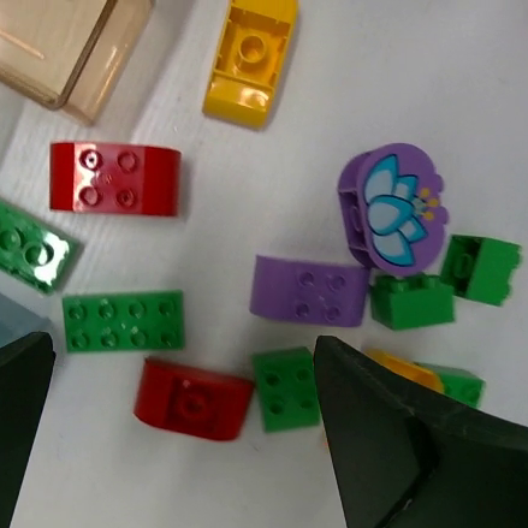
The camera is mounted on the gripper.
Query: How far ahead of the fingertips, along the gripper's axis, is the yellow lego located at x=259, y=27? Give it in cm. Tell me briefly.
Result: 15.8 centimetres or so.
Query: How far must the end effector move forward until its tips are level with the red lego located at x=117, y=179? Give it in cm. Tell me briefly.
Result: That'd be 9.3 centimetres.
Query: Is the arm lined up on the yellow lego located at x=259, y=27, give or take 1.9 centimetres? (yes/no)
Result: No.
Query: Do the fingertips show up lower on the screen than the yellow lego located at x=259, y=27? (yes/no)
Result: Yes.
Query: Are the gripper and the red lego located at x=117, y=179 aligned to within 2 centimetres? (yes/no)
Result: No.
